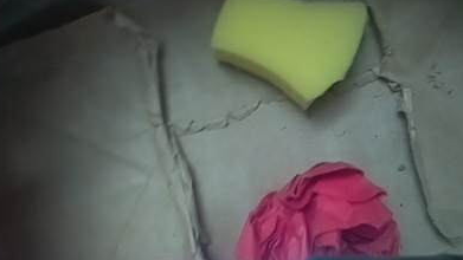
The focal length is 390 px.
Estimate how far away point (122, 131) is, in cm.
17.0
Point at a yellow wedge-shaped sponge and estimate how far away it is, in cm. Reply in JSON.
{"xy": [297, 44], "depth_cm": 14.7}
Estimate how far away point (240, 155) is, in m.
0.171
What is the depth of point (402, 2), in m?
0.169
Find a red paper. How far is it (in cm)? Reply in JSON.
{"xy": [284, 241], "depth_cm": 14.3}
